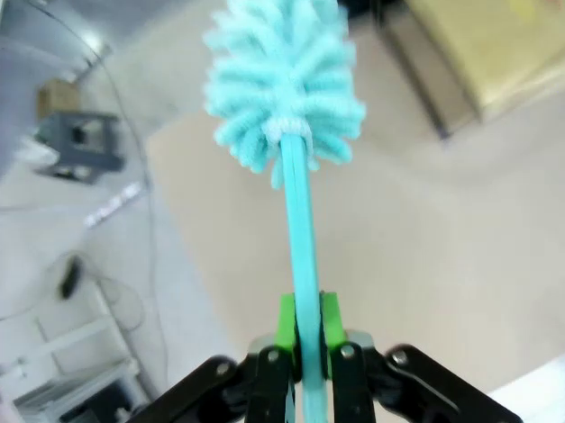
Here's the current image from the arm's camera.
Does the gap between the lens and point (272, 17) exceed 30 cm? Nope
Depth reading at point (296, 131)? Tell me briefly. Looks like 12.7 cm.
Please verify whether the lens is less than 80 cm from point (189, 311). Nope
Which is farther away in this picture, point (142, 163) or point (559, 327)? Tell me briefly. That would be point (142, 163).
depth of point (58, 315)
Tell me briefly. Close to 180.4 cm.
